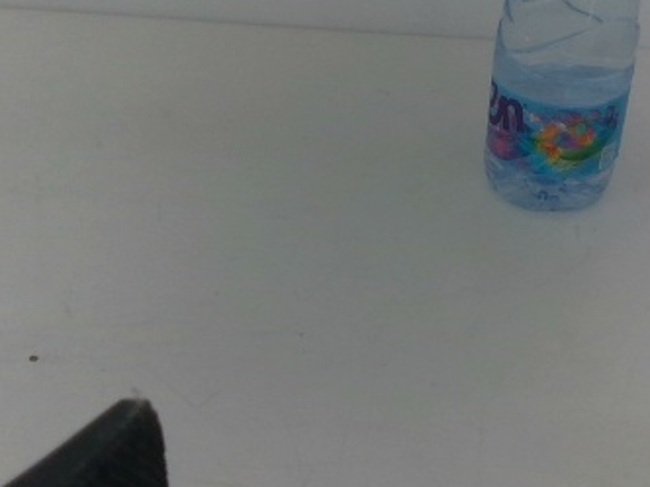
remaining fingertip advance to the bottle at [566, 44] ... 294 mm
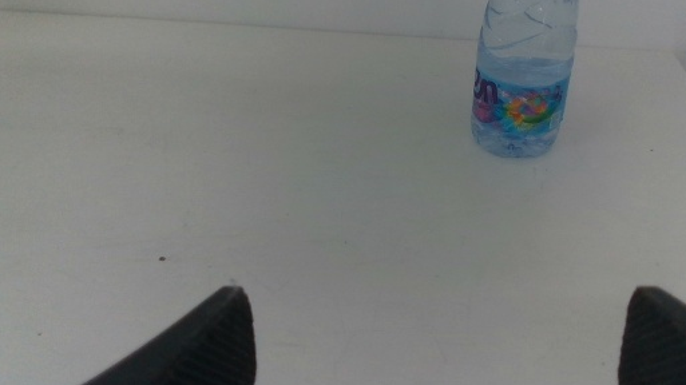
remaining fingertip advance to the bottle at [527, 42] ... 293 mm
